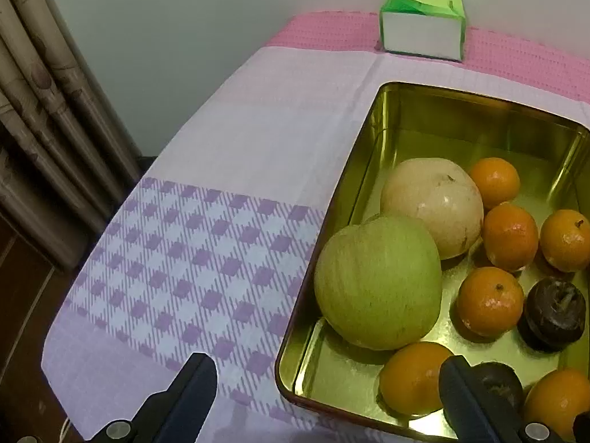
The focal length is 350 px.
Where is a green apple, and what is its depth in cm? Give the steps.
Location: (376, 270)
Opposite edges: (377, 216), (377, 349)
Size in the image = 349 − 216 = 133 px
Physical size ≈ 6.2 cm
Depth = focal length × physical size ÷ size in the image = 350 × 6.2 ÷ 133 = 16.3 cm
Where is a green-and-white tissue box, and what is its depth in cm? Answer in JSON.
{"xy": [421, 20], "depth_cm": 31.4}
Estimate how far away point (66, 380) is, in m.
0.20
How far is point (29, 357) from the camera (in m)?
0.81
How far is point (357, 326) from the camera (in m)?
0.16
